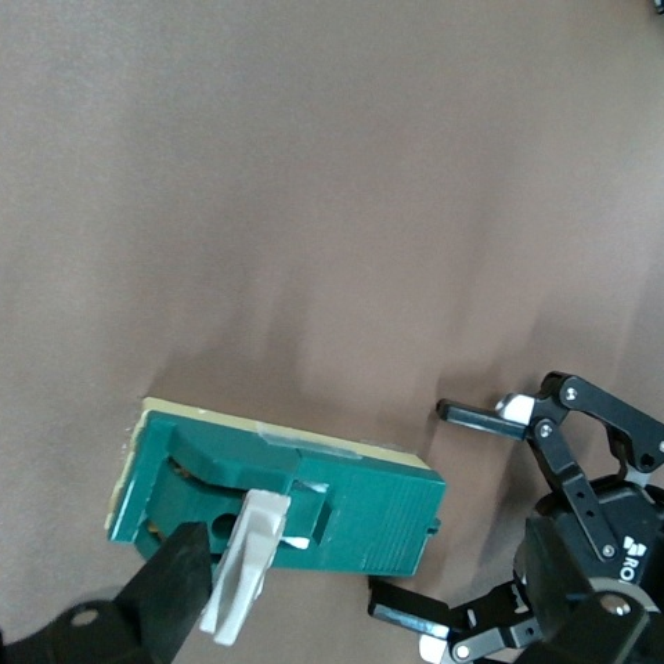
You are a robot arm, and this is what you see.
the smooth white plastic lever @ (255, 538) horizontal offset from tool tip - left 1.2in
